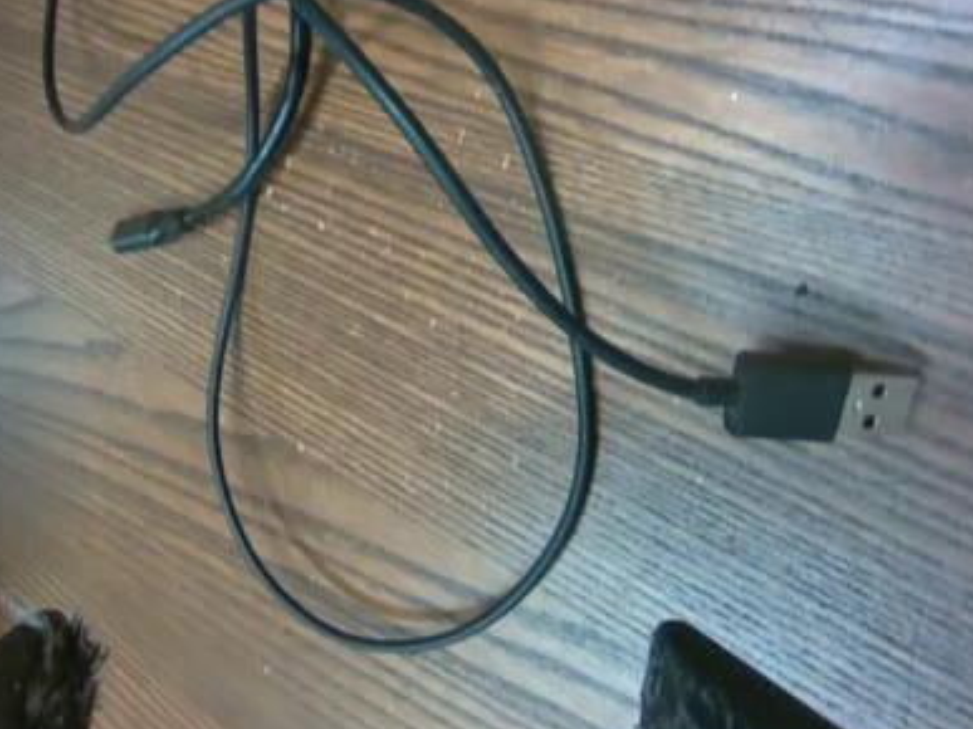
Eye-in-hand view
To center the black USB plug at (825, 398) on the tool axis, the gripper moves 3 in right and 0 in up.
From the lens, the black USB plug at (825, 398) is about 6 in away.
